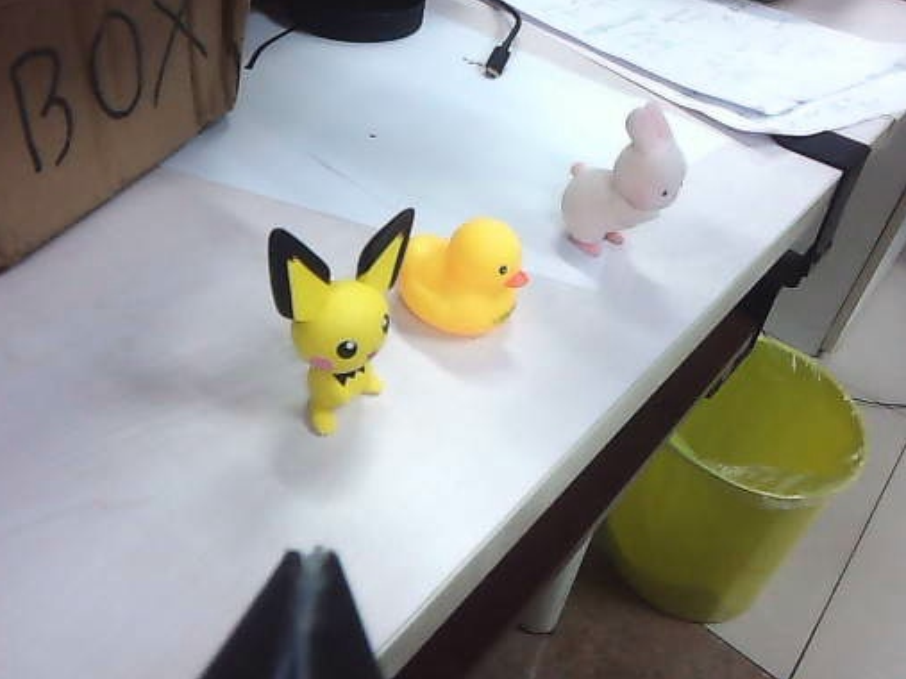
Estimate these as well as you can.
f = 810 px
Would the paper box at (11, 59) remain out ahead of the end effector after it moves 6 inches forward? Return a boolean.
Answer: true
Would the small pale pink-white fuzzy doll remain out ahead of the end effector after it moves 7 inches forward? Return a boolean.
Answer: true
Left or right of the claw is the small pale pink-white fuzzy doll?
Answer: right
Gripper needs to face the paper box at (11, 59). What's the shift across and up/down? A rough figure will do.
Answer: left: 5 inches, then up: 0 inches
